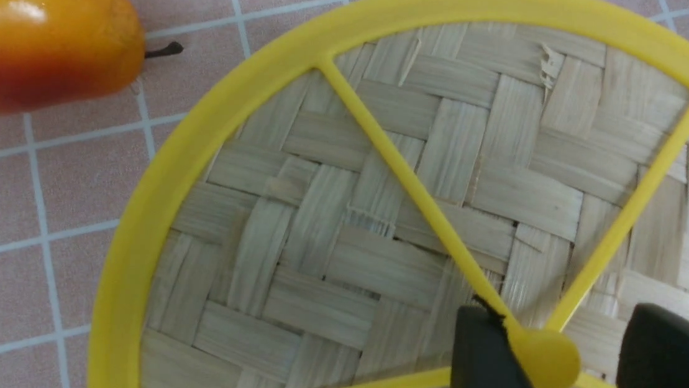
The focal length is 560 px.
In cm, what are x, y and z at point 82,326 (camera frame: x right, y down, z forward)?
(-11.0, 5.6, 23.7)

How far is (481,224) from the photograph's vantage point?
0.16 m

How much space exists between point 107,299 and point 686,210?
165mm

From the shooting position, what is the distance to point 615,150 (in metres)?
0.17

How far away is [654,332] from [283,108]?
4.37 inches

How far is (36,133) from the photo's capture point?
25.4 centimetres

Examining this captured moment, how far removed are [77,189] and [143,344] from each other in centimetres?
12.3

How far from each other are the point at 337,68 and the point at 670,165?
10.1 cm

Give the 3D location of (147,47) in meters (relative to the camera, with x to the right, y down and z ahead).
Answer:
(-0.092, -0.068, 0.264)

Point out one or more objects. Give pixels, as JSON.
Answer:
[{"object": "yellow hub", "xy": [545, 362]}]

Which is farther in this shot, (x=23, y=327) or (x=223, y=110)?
(x=23, y=327)

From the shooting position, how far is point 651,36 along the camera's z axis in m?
0.17

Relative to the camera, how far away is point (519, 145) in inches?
6.48

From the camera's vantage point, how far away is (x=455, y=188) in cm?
16.1

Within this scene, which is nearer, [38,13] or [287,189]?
[287,189]

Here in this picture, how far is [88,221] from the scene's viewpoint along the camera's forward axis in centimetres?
24.6

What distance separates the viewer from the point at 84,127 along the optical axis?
0.838 ft
